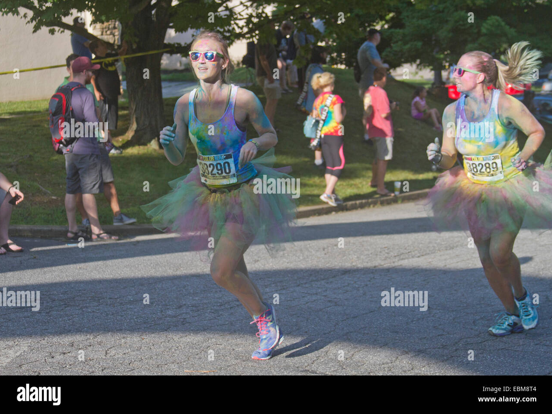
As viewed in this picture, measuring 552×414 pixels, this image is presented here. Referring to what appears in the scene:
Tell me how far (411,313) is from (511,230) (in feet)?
4.20

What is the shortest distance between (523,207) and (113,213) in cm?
702

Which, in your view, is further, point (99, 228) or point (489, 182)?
point (99, 228)

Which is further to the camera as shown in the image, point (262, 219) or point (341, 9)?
point (341, 9)

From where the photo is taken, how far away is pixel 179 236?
4907 mm

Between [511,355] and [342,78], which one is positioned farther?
[342,78]

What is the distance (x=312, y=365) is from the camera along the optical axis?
15.0ft

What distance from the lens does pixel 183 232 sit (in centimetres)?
481

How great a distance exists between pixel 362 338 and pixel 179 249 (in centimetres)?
412

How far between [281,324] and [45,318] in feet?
6.40

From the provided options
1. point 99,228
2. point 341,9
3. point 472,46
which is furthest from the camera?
point 472,46

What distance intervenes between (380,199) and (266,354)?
350 inches

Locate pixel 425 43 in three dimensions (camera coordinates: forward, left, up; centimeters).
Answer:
(2332, -518, 566)

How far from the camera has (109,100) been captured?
13.8 meters

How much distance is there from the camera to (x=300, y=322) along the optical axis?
5.58 metres

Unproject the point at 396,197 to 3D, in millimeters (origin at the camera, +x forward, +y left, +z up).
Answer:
(13474, -2406, 195)

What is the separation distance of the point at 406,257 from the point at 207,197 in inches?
160

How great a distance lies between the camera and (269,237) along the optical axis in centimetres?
475

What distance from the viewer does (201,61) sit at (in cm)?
451

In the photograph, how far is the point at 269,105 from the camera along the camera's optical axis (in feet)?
50.0

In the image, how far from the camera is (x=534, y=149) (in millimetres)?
4967

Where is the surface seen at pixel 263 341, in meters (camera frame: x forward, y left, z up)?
(4.71, 0.09, -0.94)

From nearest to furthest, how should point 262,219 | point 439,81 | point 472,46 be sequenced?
1. point 262,219
2. point 472,46
3. point 439,81
